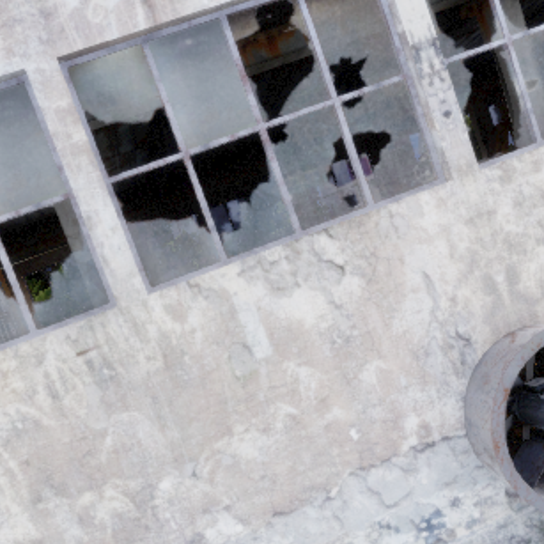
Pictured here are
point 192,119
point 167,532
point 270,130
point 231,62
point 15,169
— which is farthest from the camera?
point 270,130

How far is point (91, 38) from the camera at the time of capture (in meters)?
6.06

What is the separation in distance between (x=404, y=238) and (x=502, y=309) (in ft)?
4.84

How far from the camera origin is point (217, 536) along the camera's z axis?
608 cm

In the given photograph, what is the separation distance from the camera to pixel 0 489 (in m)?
5.54

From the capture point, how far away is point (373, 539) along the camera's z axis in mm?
6523

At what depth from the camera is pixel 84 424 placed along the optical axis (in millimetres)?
5798

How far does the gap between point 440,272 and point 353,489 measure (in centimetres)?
272

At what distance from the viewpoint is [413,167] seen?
27.1m

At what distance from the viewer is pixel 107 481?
582cm

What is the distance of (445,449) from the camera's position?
6.80 metres

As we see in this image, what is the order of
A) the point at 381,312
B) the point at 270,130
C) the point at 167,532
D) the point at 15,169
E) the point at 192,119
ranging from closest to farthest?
the point at 167,532 → the point at 381,312 → the point at 15,169 → the point at 192,119 → the point at 270,130

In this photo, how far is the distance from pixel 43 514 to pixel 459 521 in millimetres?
4839

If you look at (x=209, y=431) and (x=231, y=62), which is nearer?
(x=209, y=431)

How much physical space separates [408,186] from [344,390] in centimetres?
2171

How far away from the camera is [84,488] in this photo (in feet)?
18.9

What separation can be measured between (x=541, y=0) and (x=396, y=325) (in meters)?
19.5

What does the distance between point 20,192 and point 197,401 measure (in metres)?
14.7

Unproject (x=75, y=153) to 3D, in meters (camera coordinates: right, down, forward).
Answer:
(-2.10, -1.23, 5.95)

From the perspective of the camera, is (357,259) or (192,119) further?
(192,119)

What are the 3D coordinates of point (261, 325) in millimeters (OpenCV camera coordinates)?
(-145, 626, 6338)

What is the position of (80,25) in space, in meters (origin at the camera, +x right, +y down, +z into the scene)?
(-2.03, -2.54, 6.04)

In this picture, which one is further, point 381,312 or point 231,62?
point 231,62
